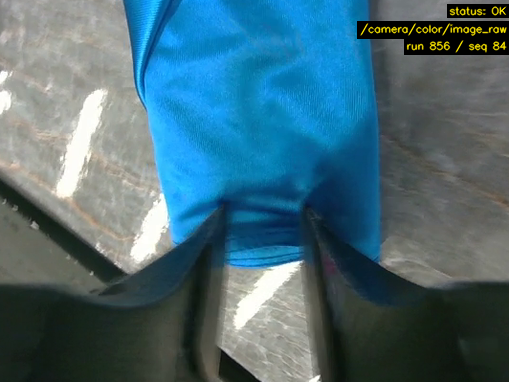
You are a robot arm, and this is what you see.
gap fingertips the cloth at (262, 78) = 5 cm.
